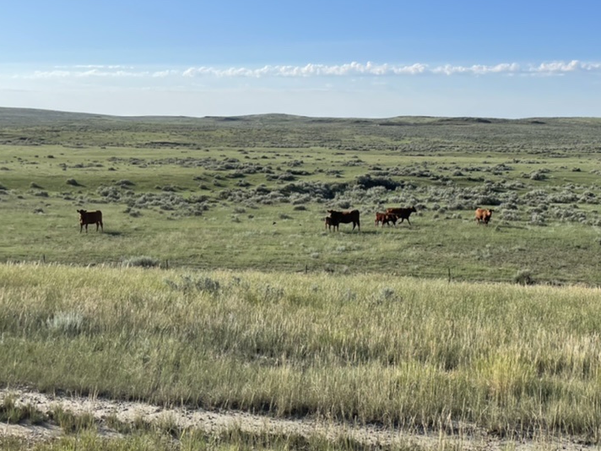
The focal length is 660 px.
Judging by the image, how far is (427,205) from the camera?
4374 centimetres

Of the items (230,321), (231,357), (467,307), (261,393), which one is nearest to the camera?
(261,393)

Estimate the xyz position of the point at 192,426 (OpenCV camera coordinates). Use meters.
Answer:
(-1.04, 1.98, 6.66)

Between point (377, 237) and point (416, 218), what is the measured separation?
24.1ft

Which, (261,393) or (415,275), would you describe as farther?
(415,275)

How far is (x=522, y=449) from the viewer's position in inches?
233

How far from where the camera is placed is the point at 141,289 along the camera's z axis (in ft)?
48.6

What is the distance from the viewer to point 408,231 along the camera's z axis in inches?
1346

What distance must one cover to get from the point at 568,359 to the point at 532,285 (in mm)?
12707

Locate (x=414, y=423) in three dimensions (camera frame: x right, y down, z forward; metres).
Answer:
(1.18, 2.05, 6.72)

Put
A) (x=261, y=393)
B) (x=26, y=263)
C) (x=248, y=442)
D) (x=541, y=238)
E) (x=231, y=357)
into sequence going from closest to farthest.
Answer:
1. (x=248, y=442)
2. (x=261, y=393)
3. (x=231, y=357)
4. (x=26, y=263)
5. (x=541, y=238)

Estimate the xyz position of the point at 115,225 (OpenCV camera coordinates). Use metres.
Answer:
(-9.84, 0.02, 37.38)

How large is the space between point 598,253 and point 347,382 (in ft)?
75.6

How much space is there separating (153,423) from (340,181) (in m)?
52.8

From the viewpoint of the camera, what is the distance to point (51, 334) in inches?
403

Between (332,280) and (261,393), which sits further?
(332,280)

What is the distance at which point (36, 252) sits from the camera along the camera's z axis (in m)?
29.4

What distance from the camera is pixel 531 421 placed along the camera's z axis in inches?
261

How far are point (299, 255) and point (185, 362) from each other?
64.3 feet

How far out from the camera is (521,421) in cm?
666

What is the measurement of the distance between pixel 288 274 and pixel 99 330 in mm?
12091

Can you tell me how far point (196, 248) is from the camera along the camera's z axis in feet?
99.1
